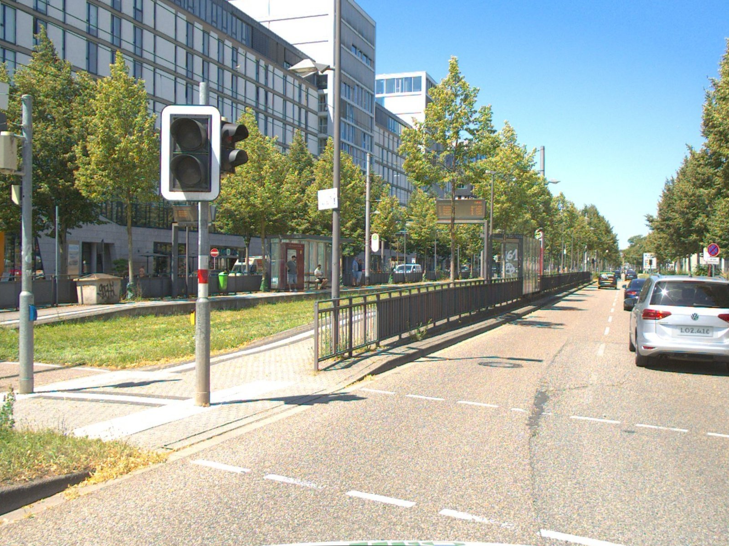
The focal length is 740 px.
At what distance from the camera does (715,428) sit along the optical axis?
794 centimetres

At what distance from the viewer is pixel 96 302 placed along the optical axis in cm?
2433

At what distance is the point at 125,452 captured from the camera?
565cm

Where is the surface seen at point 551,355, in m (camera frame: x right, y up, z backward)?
(3.79, -1.59, -14.87)

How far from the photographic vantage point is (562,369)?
12.7 meters

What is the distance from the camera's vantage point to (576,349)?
52.9 ft

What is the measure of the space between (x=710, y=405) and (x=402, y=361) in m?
4.71

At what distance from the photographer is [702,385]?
36.7 feet

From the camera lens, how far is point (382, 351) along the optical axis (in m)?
13.3

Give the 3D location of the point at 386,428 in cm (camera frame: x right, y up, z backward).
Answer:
(22, -150, -746)

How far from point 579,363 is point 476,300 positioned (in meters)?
7.28

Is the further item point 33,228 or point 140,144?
point 33,228

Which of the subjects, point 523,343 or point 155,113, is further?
point 155,113

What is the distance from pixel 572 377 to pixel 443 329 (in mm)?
5860

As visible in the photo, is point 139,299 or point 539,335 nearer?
point 539,335

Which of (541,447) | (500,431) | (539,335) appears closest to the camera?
(541,447)

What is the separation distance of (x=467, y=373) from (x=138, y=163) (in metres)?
16.7

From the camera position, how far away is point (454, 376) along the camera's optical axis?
37.3 ft

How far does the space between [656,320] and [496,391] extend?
390 cm

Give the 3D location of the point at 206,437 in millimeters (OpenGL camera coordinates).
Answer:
(-1459, -1453, -6802)

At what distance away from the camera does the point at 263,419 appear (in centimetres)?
774

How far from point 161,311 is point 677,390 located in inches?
630

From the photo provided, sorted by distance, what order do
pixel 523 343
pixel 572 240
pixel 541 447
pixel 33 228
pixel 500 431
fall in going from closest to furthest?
pixel 541 447 → pixel 500 431 → pixel 523 343 → pixel 33 228 → pixel 572 240
